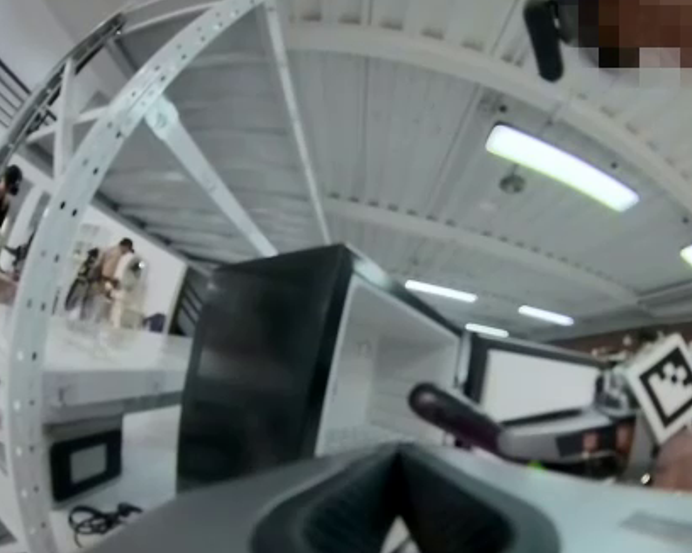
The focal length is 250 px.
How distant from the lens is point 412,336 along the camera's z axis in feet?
1.712

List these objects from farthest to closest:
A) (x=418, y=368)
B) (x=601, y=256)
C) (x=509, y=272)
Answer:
(x=509, y=272), (x=601, y=256), (x=418, y=368)

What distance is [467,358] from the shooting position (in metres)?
0.507

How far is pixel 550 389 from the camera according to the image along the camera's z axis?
0.424m

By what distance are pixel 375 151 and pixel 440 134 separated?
2.024 ft

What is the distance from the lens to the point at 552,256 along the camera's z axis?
108.96 inches

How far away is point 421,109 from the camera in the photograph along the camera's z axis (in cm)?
170.7

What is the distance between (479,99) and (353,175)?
1464 mm

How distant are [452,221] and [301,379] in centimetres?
306.8

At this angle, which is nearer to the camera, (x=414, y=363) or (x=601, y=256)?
(x=414, y=363)

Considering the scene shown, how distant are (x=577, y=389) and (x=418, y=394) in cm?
52.5

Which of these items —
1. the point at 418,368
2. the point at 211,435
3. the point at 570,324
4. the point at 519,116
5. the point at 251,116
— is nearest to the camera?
the point at 211,435

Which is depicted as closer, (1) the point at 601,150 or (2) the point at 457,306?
(1) the point at 601,150

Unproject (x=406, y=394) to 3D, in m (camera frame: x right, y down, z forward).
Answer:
(0.132, 0.268, 0.528)

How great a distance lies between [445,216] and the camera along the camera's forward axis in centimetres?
284.3

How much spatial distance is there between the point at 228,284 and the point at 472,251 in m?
3.504

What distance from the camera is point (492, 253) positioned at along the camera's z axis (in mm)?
2920

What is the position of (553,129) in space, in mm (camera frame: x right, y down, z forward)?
(1403, -1127, 1368)

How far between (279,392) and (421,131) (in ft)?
7.225

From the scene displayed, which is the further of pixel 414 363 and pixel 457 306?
pixel 457 306

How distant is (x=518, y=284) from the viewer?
3.665 m

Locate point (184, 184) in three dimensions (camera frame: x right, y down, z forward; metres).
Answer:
(-0.359, -0.209, 0.534)

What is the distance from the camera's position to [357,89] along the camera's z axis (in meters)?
1.713
